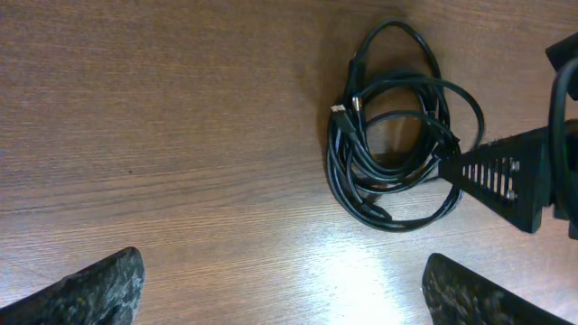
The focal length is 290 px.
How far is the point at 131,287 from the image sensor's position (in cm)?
8.7

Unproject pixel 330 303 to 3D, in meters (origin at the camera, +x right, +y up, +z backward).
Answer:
(0.043, -0.152, -0.316)

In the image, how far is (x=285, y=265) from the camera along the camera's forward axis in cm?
29.0

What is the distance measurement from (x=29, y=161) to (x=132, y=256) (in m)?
0.187

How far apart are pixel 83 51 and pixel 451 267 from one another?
9.98 inches

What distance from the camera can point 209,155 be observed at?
24.7cm

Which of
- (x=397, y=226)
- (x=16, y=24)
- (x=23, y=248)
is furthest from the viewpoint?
(x=397, y=226)

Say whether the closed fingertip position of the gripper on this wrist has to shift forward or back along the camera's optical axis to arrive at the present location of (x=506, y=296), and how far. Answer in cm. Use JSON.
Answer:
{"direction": "back", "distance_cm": 2.8}

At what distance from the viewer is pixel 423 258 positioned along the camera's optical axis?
347 mm

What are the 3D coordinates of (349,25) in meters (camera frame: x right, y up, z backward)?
(0.054, 0.125, -0.265)

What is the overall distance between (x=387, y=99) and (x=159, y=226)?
0.792 ft

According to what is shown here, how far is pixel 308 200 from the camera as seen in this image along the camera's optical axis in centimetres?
28.4

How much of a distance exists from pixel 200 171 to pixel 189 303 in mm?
123

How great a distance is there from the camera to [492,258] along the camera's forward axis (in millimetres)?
388

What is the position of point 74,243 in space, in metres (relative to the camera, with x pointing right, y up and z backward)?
(-0.168, -0.062, -0.226)

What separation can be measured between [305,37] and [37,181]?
23.7 centimetres

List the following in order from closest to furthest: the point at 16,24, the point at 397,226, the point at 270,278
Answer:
1. the point at 16,24
2. the point at 270,278
3. the point at 397,226

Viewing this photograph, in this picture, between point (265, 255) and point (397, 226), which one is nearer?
point (265, 255)

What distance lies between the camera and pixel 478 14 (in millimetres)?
308

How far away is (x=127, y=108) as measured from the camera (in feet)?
0.727

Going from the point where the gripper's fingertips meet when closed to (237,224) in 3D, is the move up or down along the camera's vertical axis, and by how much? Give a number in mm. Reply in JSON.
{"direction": "down", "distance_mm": 22}

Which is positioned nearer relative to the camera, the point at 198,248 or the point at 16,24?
the point at 16,24

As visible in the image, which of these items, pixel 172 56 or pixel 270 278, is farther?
pixel 270 278

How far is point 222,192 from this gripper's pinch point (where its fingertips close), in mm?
171

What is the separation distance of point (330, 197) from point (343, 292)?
4.43 inches

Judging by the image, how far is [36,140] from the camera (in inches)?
8.15

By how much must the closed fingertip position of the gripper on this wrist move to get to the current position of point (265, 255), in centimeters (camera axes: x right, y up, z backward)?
(-2.3, -5.4, -18.5)
